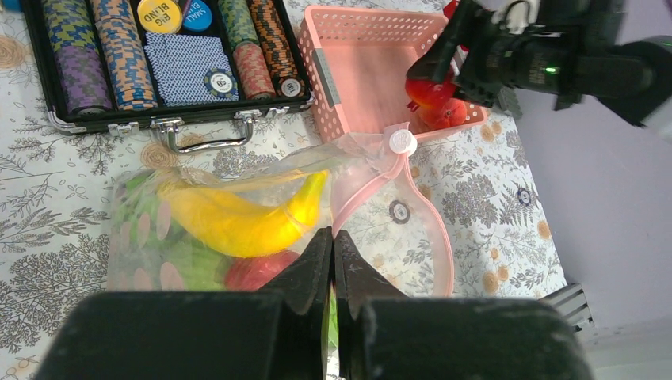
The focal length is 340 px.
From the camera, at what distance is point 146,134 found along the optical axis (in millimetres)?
398

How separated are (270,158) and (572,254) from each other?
0.69 meters

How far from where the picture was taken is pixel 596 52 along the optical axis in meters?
0.31

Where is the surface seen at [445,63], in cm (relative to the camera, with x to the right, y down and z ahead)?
(13.6, -16.4, 42.8)

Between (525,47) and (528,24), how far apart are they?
0.076 feet

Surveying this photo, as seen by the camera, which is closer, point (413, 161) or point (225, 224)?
point (225, 224)

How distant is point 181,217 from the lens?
28.7 cm

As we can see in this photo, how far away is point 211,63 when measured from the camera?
1.415 ft

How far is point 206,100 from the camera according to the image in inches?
16.34

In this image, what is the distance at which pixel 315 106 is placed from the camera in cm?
48.2

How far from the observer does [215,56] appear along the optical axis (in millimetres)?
435

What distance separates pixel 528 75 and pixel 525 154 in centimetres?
44.7

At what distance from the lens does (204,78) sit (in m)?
0.42

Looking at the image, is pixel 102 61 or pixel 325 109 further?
pixel 325 109

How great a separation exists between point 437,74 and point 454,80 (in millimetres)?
23

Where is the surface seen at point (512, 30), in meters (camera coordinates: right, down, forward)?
(0.198, -0.185, 0.382)

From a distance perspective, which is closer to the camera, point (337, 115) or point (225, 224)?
point (225, 224)
